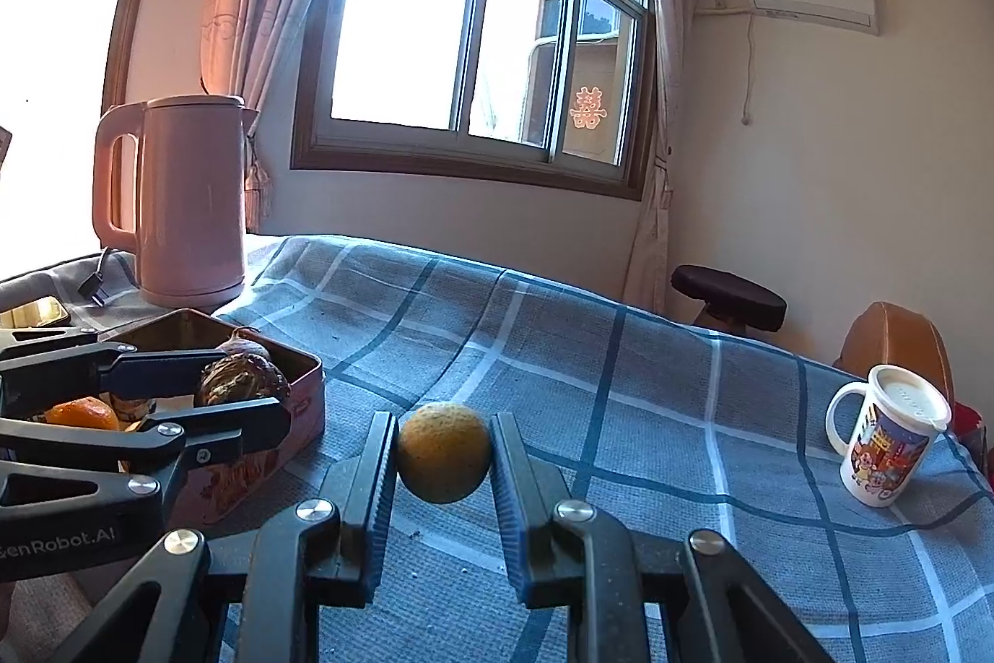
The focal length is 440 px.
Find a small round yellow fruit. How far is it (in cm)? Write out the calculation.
Location: (443, 443)
Opposite edges: (444, 401), (444, 503)
Size in pixels = 503 - 401 = 102 px
Actual size ≈ 2.6 cm
Depth = focal length · actual size / size in pixels = 440 · 2.6 / 102 = 11.2 cm
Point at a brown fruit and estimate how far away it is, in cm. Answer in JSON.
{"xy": [91, 414], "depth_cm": 18.8}
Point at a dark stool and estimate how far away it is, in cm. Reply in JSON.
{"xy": [736, 303], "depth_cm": 162.5}
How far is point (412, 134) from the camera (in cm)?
139.2
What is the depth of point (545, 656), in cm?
14.3
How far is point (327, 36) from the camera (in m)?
1.067
